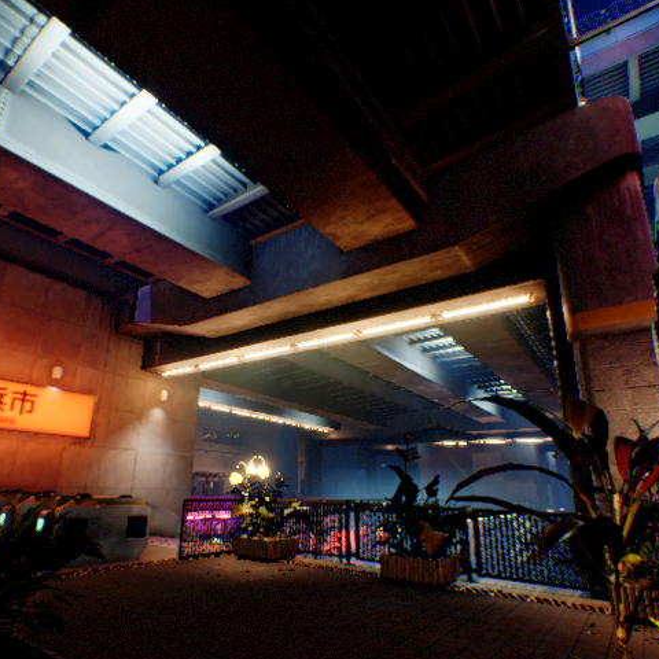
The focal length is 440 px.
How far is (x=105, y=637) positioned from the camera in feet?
13.4

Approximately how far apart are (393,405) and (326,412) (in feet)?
27.8

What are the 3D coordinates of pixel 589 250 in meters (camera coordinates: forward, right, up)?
(9.21, 5.06, 1.51)

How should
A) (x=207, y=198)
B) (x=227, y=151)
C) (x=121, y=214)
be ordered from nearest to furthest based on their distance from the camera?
(x=227, y=151), (x=121, y=214), (x=207, y=198)

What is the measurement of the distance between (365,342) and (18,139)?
558 inches

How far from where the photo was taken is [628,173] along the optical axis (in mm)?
9350

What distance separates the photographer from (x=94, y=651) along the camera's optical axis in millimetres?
3717

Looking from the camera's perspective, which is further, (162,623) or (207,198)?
(207,198)

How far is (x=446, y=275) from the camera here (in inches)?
456

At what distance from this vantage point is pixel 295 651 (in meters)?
4.01

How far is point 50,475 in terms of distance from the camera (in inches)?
564

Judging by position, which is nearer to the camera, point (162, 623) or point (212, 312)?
point (162, 623)

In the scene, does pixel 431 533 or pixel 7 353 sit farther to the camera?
pixel 7 353

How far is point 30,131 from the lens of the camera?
28.8 ft

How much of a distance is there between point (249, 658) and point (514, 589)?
206 inches

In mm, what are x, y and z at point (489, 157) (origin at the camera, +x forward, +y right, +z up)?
(10442, 3516, 3801)

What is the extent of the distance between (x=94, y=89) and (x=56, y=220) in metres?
3.29

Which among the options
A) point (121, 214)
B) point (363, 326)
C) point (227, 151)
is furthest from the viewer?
point (363, 326)

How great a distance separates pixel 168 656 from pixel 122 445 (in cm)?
1493

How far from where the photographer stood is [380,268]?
1120cm

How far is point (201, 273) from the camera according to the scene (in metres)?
13.2

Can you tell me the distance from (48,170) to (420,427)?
39384 millimetres

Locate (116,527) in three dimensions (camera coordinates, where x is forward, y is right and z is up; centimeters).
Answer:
(832, -434, -403)
